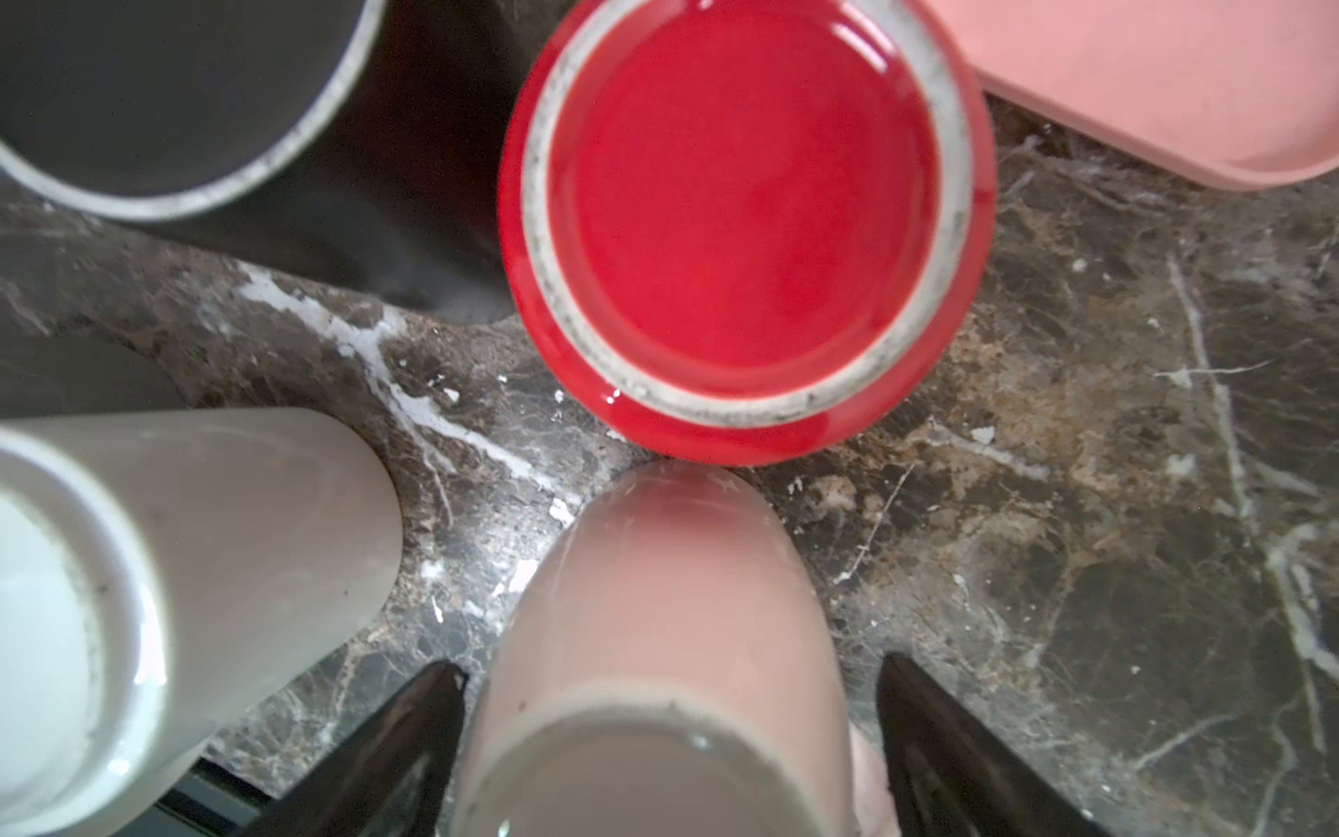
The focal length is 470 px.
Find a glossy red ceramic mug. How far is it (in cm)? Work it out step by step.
Position in the image: (747, 217)
Edge pixels: (501, 232), (992, 232)
Size in the image = 992 − 501 = 491 px
Actual size ≈ 7.8 cm
Depth = focal length × actual size / size in the image = 470 × 7.8 / 491 = 7.5 cm
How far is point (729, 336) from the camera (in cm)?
7.6
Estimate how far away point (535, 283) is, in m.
0.077
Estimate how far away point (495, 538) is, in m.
0.167
